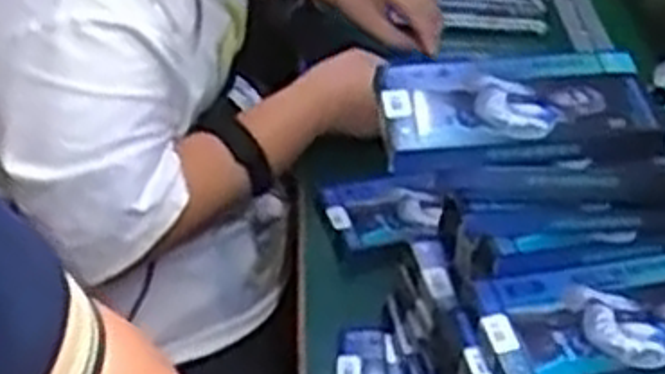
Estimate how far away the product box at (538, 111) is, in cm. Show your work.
Opposite edges: (382, 120), (652, 100)
Physical span: about 16.6 cm
Span in the image = sqrt((652 - 382)^2 + (120 - 100)^2) = 271 px
Focal length: about 1180 px
Distance = focal length * physical span / span in the image = 1180 * 16.6 / 271 = 72.3 cm
